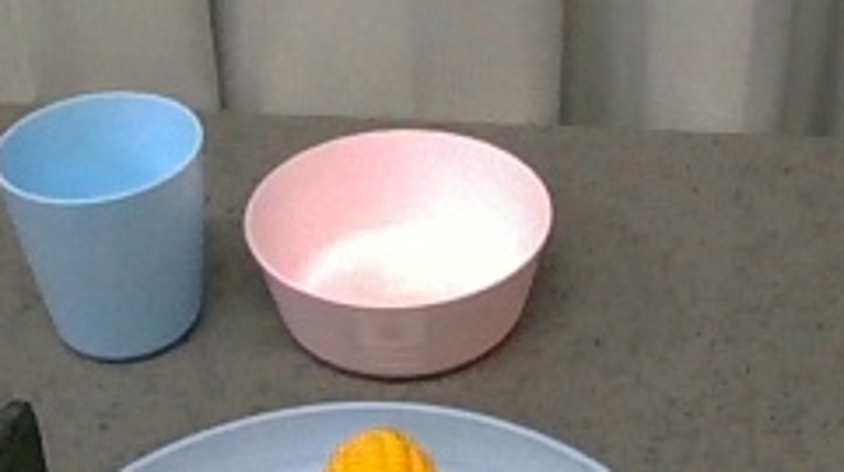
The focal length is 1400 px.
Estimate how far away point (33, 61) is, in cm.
70.4
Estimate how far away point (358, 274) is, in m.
0.591
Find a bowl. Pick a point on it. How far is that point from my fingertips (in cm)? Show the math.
Where the fingertips would meet: pixel (587, 438), depth ≈ 10.0 cm
Bowl: pixel (393, 239), depth ≈ 60.6 cm
Forward = object depth - fingertip depth = 60.6 - 10.0 = 50.6 cm
Right of the fingertips ≈ -4.4 cm
Down from the fingertips ≈ 2.7 cm
Distance = √(forward² + right² + down²) = √(50.6² + (-4.4)² + 2.7²) = 50.9 cm
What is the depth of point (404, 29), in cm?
68.0
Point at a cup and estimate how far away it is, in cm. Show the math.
Pixel: (131, 298)
Edges: (98, 96), (98, 358)
Size in pixels = 358 - 96 = 262 px
Real size ≈ 10.5 cm
Depth = focal length × real size / size in pixels = 1400 × 10.5 / 262 = 56.1 cm
